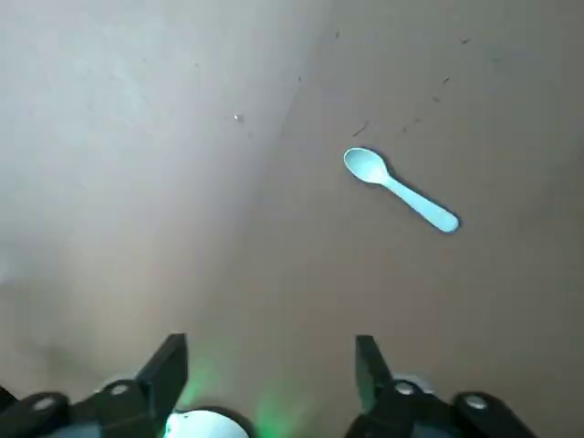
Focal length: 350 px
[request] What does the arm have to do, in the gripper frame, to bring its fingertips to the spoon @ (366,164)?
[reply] Right by 0.092 m, up by 0.089 m, forward by 0.264 m.
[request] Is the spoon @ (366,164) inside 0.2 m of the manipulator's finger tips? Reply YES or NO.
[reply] NO.
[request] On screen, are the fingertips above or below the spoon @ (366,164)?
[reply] Below.
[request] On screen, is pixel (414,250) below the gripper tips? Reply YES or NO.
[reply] NO.
